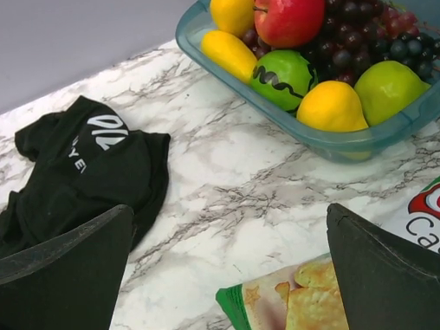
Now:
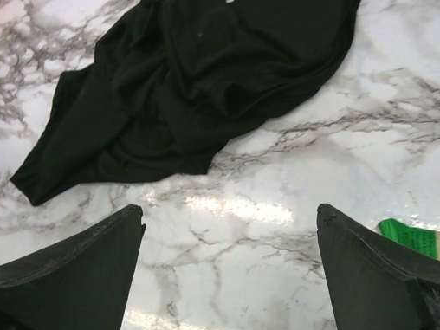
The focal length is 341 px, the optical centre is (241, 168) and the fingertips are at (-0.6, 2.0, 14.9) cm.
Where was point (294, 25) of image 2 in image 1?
[118, 183]
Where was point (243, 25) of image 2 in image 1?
[81, 196]
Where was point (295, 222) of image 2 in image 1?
[161, 327]
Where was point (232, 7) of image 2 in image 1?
[71, 186]
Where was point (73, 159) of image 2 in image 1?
out of view
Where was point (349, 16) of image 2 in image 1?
[161, 165]
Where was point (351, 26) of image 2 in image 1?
[165, 170]
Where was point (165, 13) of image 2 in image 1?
[19, 208]
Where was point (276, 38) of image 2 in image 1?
[106, 196]
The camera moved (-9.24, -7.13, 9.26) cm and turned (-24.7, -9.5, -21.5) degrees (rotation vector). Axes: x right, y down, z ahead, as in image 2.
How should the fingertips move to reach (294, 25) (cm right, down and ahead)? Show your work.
In image 1: (118, 183)
Lens distortion: small
Corrected for the turn = (118, 183) rotated by (24.7, 9.5, 21.5) degrees = (201, -5)
Parallax in x = 201 - 294 = -93 px
Pixels from centre = 201 - 241 = -40 px
Depth = (focal length * move right - pixels from centre * move ahead) / parallax = (341 * (-9.24) - (-40) * 9.26) / (-93) = (-3150.84 - (-370.4)) / (-93) = -2780.44 / (-93) = 29.9 cm
Right of the camera = (x - centre x) * depth / focal length = (294 - 241) * 29.9 / 341 = 4.6 cm
Down from the camera = (y - centre y) * depth / focal length = (25 - 168) * 29.9 / 341 = -12.5 cm
From the fingertips = (right, down, depth) - fingertips = (4.6, -12.5, 29.9) - (-0.6, 2.0, 14.9) = (5.2, -14.5, 15.0) cm
Is that point where the fingertips would close? no
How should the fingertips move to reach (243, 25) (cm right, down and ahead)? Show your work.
In image 1: (81, 196)
Lens distortion: small
Corrected for the turn = (81, 196) rotated by (24.7, 9.5, 21.5) degrees = (163, -4)
Parallax in x = 163 - 243 = -80 px
Pixels from centre = 163 - 241 = -78 px
Depth = (focal length * move right - pixels from centre * move ahead) / parallax = (341 * (-9.24) - (-78) * 9.26) / (-80) = (-3150.84 - (-722.28)) / (-80) = -2428.56 / (-80) = 30.4 cm
Right of the camera = (x - centre x) * depth / focal length = (243 - 241) * 30.4 / 341 = 0.2 cm
Down from the camera = (y - centre y) * depth / focal length = (25 - 168) * 30.4 / 341 = -12.7 cm
From the fingertips = (right, down, depth) - fingertips = (0.2, -12.7, 30.4) - (-0.6, 2.0, 14.9) = (0.8, -14.7, 15.5) cm
Is that point where the fingertips would close? no
